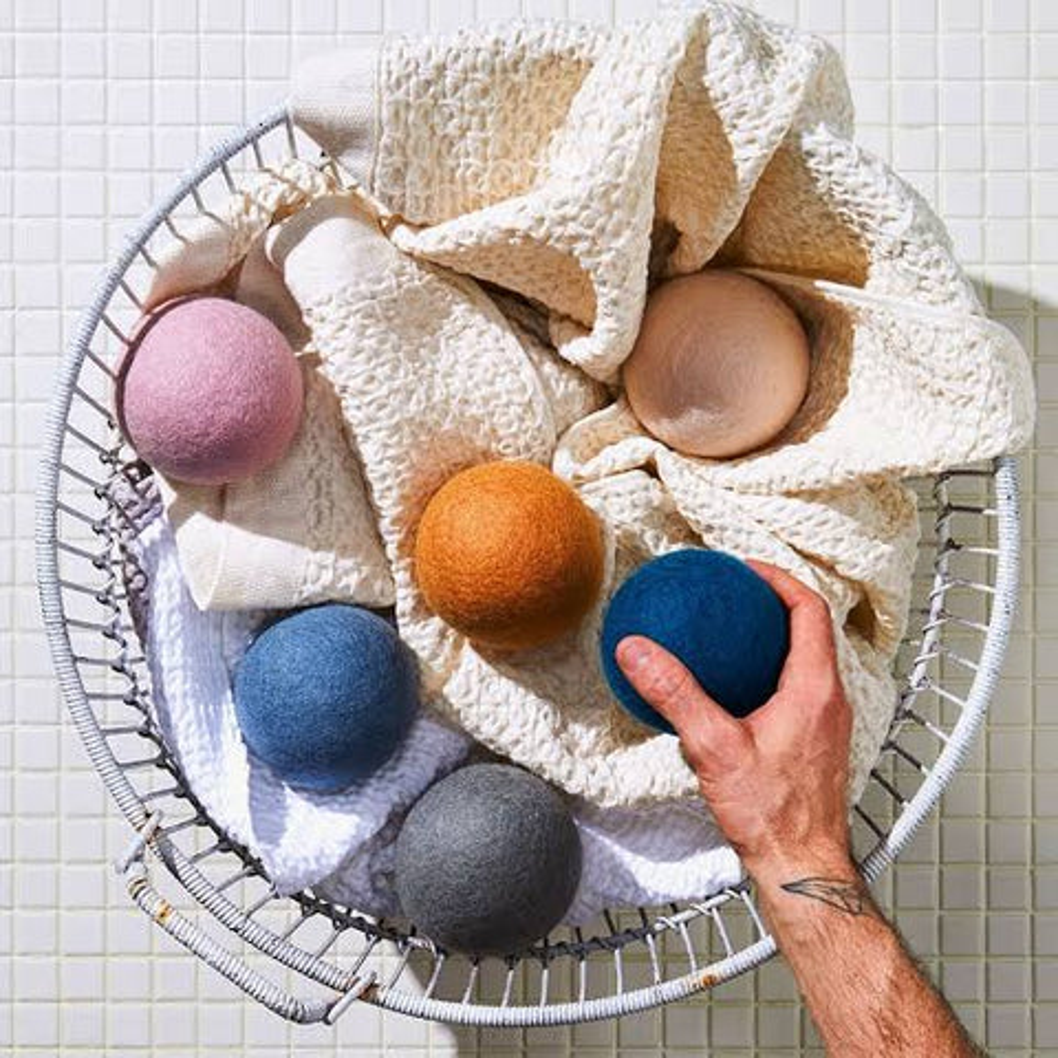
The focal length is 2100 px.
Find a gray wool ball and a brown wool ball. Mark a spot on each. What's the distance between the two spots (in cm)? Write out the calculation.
Gray wool ball: pixel (488, 860), depth ≈ 86.5 cm
Brown wool ball: pixel (508, 556), depth ≈ 85.4 cm
Gap in the image plane ≈ 12.5 cm
Depth gap = 86.5 - 85.4 = 1.1 cm
Distance = √(gap in the image plane² + depth gap²) = √(12.5² + 1.1²) = 12.5 cm
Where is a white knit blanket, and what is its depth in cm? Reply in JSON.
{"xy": [378, 803], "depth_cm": 92.2}
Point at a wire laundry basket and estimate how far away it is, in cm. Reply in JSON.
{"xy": [393, 948], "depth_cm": 107.5}
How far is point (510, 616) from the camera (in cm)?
87.0
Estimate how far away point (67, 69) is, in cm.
106.4
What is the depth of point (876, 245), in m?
0.909
